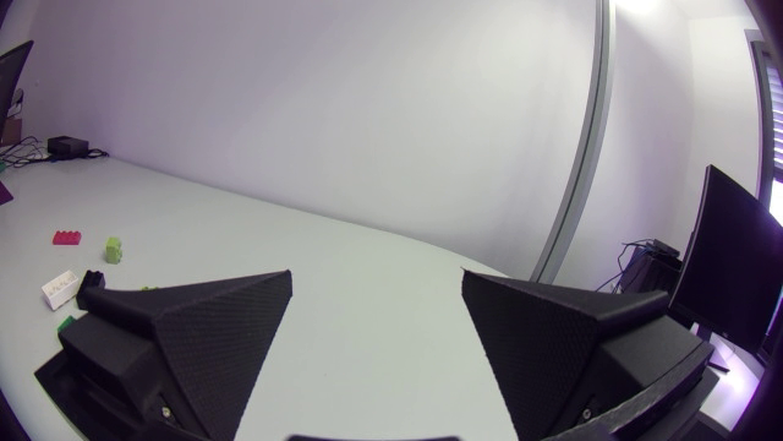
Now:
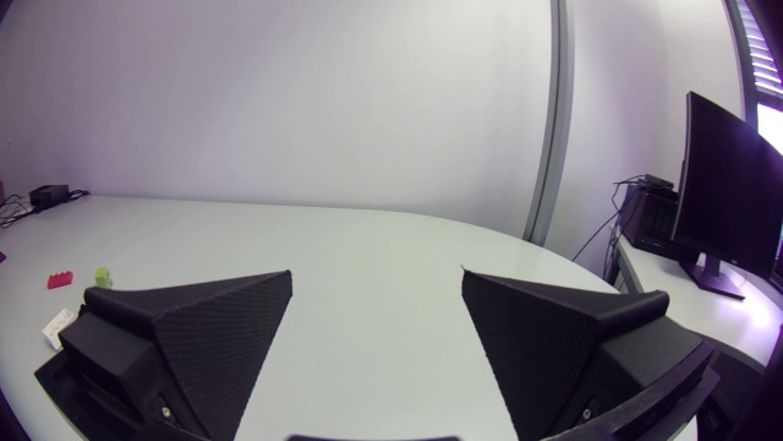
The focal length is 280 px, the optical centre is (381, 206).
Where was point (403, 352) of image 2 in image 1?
[403, 376]
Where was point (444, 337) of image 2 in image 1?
[444, 368]
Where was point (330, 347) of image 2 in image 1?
[334, 360]
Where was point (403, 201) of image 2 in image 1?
[418, 226]
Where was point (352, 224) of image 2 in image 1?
[367, 241]
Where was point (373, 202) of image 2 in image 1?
[389, 222]
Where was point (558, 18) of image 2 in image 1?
[599, 73]
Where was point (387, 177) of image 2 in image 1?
[407, 200]
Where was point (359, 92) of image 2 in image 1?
[395, 112]
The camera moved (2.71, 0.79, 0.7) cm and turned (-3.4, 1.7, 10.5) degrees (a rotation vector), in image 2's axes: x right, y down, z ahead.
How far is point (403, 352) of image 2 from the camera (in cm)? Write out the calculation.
Match in image 1: (403, 376)
Lens distortion: too large to triangulate
Estimated depth: about 29.3 cm
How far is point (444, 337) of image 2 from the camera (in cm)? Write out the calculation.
Match in image 1: (444, 368)
Lens distortion: too large to triangulate
Estimated depth: about 32.0 cm
